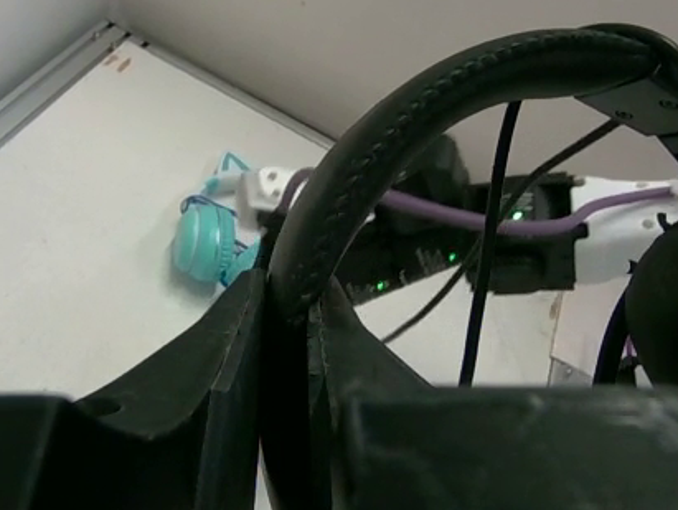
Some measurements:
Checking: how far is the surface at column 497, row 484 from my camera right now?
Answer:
1.3 inches.
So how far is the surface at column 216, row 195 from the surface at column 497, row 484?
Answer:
29.9 inches.
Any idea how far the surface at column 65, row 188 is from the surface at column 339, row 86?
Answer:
15.8 inches.
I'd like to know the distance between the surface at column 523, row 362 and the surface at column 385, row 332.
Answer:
7.2 inches.
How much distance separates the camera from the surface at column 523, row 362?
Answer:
31.7 inches.
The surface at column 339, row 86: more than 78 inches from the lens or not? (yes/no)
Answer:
No.
